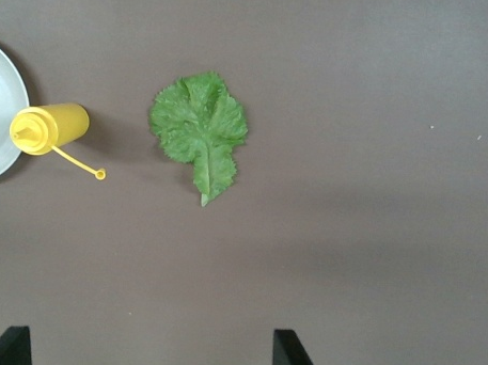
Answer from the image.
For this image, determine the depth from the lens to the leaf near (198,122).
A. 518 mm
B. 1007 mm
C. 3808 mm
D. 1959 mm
A. 518 mm
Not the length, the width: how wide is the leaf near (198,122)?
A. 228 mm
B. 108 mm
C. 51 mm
B. 108 mm
